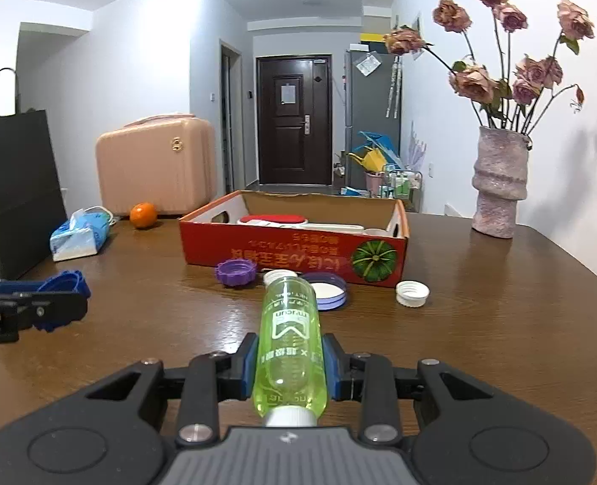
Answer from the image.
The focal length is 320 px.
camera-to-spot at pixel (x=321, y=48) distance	4.09m
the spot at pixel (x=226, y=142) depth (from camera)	3.79m
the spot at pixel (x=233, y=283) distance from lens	0.39m
